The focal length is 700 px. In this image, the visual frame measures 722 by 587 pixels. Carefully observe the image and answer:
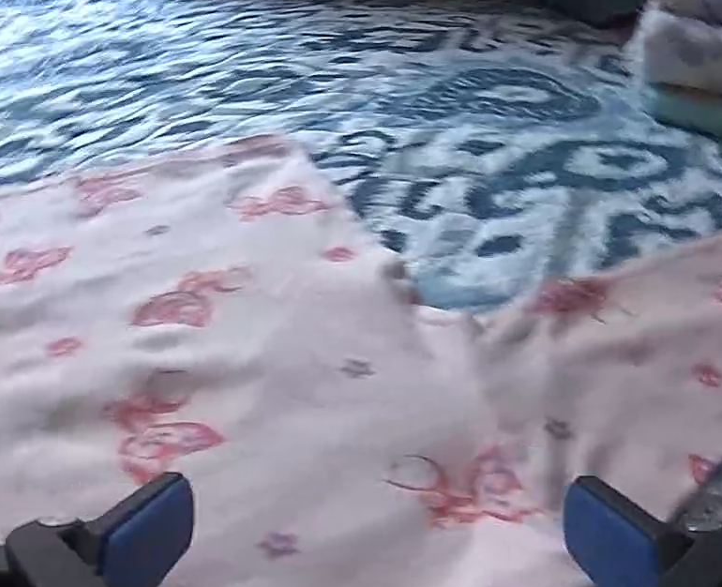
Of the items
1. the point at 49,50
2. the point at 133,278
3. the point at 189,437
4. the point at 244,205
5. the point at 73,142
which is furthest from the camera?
the point at 49,50

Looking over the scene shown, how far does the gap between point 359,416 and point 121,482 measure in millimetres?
86

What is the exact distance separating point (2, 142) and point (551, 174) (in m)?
0.392

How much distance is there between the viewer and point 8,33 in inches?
32.22

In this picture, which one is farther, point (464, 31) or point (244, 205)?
point (464, 31)

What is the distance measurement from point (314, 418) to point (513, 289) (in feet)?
0.416

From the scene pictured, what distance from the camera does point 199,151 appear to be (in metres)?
0.445

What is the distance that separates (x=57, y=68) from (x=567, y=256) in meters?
0.541

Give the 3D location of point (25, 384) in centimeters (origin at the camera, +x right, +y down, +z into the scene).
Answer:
(-13.0, 3.4, 24.8)

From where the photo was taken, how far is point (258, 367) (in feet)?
0.871

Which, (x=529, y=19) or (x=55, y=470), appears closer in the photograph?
(x=55, y=470)

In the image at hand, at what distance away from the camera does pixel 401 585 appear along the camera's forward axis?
7.49 inches

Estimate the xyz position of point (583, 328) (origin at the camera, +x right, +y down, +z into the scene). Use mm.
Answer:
(96, 15, 294)

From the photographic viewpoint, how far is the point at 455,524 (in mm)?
209

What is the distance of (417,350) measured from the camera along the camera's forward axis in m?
0.280

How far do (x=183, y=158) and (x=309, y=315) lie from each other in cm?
18.9

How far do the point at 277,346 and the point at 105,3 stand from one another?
88.9cm

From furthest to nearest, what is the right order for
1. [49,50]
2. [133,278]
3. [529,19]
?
[529,19] > [49,50] > [133,278]

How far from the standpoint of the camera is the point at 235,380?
258 mm

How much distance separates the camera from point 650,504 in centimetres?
21.8

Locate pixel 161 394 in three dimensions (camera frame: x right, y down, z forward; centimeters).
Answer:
(-7.4, 3.7, 25.0)

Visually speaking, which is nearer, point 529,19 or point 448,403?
point 448,403

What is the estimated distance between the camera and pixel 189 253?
1.102 feet
